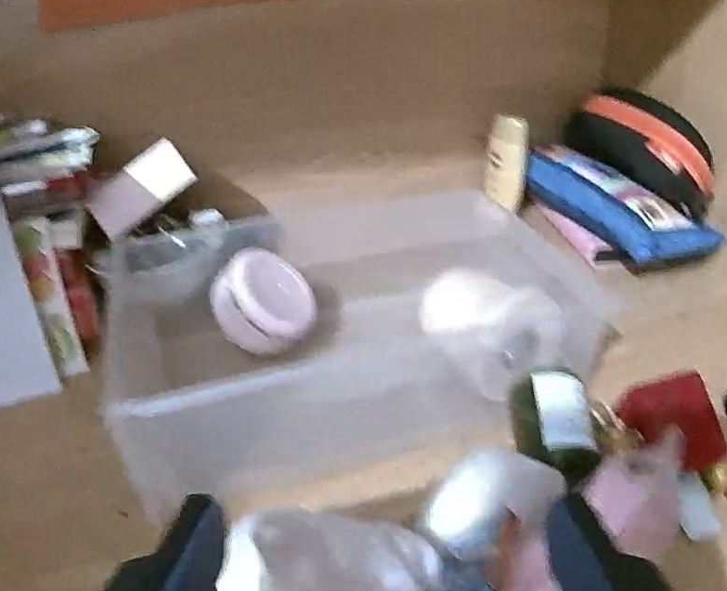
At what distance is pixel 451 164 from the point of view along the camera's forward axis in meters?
0.536

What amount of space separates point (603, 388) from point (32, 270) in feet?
1.195

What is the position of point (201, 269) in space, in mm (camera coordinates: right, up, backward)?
(-106, 18, -364)

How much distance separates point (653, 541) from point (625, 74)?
19.43 inches

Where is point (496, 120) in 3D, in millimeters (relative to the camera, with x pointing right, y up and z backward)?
(119, 162, -496)

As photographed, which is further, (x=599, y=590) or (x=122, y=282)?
(x=122, y=282)

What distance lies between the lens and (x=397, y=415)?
273 mm

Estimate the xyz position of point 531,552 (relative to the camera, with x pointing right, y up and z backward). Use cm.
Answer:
(5.3, -8.1, -16.3)

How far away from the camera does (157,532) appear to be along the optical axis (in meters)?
0.245

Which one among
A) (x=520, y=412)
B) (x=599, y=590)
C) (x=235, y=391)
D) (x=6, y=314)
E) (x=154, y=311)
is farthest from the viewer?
(x=154, y=311)

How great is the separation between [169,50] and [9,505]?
328mm

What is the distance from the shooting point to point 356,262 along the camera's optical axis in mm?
400

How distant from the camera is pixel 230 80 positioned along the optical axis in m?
0.418

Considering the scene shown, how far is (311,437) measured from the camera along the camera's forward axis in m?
0.260

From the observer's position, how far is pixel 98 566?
22.5 cm

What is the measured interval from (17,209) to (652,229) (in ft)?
1.458

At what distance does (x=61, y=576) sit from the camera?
218 mm

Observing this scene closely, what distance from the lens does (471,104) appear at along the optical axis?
0.511 metres

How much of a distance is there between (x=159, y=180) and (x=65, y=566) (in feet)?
0.805

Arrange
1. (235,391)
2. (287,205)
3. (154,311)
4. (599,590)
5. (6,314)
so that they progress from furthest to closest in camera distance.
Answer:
(287,205)
(154,311)
(6,314)
(235,391)
(599,590)

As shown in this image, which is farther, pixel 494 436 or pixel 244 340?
pixel 244 340

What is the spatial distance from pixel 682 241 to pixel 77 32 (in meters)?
0.497

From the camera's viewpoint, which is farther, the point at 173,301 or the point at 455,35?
the point at 455,35
